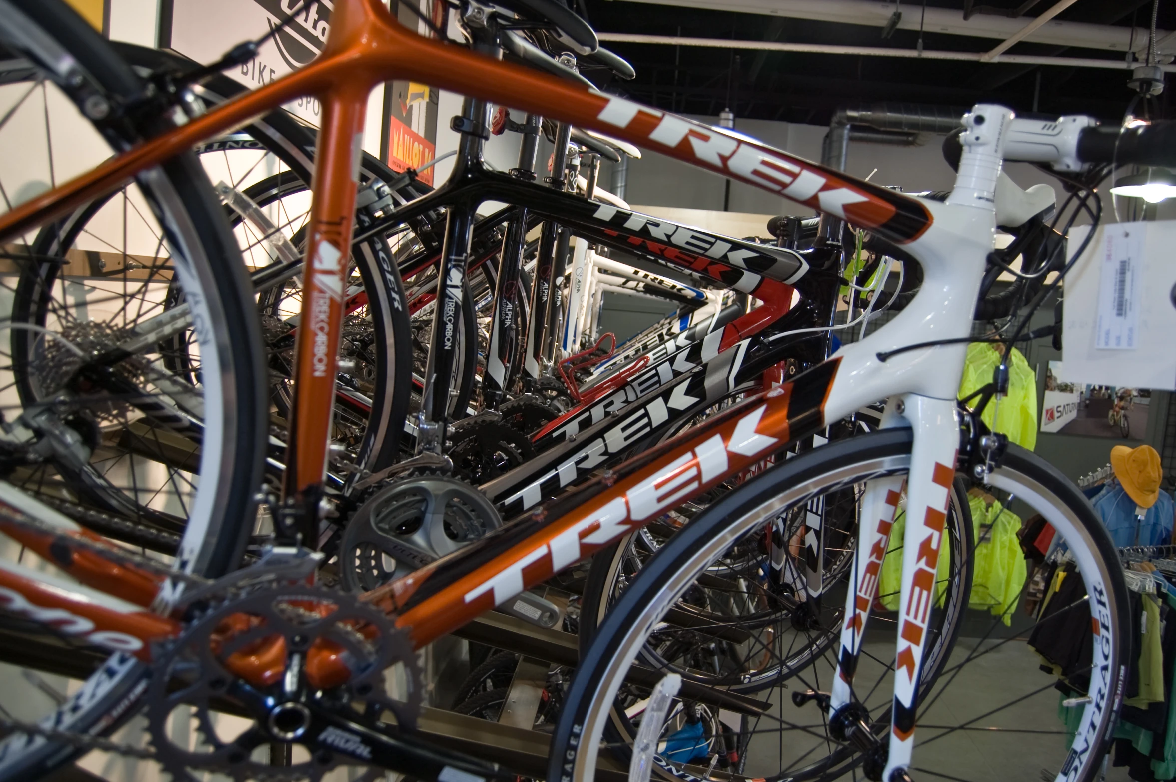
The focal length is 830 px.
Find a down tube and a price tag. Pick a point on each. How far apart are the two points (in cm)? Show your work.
Down tube: at (606, 507), depth ≈ 76.8 cm
Price tag: at (1120, 288), depth ≈ 73.0 cm
Difference across the image ≈ 49.4 cm
Depth difference = 76.8 - 73.0 = 3.8 cm
Straight-line distance = √(difference across the image² + depth difference²) = √(49.4² + 3.8²) = 49.5 cm
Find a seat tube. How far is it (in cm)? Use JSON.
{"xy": [323, 310], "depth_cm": 71.1}
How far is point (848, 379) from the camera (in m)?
0.782
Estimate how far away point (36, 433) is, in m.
0.807
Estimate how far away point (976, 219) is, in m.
0.764
